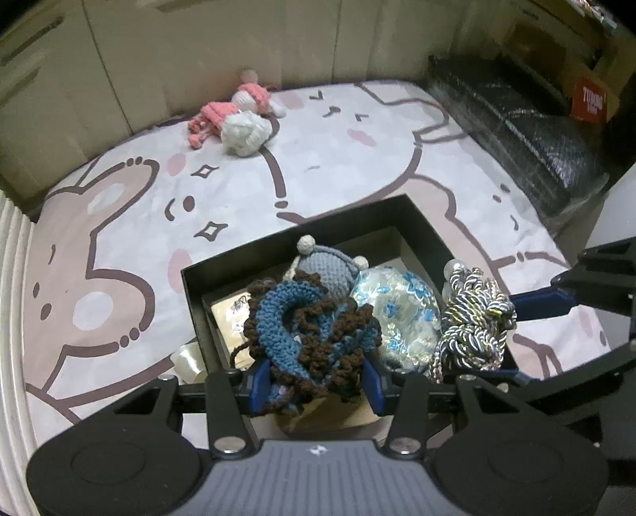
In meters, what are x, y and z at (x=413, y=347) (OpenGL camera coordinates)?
(0.074, -0.044, -0.215)

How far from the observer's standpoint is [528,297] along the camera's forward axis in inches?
5.63

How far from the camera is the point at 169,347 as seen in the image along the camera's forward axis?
0.796ft

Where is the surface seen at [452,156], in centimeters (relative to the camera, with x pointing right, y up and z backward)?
(20.2, 19.8, -37.3)

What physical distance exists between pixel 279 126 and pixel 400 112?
0.20 meters

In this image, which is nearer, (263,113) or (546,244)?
(546,244)

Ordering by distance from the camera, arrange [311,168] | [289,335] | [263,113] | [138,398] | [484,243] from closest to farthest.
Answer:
1. [138,398]
2. [289,335]
3. [484,243]
4. [311,168]
5. [263,113]

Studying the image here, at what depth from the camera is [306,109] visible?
0.39m

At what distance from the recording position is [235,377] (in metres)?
0.10

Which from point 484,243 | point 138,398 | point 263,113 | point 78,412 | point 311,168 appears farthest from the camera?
point 263,113

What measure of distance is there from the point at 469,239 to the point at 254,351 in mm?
280

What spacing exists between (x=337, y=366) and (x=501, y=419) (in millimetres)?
83

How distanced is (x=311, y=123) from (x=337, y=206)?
0.17m

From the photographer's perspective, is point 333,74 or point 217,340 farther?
point 333,74

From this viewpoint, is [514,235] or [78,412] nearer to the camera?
[78,412]

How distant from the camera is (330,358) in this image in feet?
0.43

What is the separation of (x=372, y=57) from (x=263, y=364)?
0.53 meters

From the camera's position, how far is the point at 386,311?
221 millimetres

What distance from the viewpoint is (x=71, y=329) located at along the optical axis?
0.805 ft

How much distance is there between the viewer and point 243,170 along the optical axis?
1.092 ft

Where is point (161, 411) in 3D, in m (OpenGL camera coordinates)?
(-0.043, -0.034, -0.070)

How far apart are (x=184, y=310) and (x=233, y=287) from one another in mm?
60

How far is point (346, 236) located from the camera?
260mm
